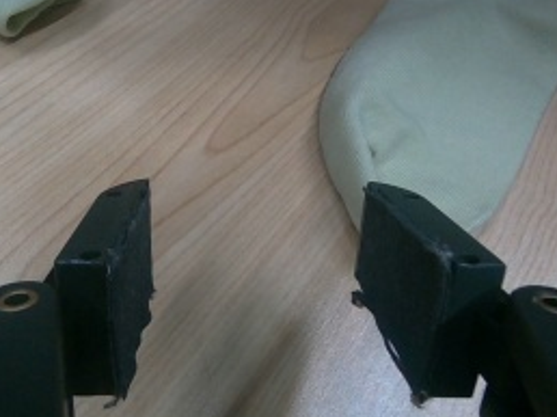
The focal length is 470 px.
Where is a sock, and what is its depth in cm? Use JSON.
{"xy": [447, 78], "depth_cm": 16.9}
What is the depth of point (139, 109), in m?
0.153
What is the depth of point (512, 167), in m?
0.157
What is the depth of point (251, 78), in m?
0.167
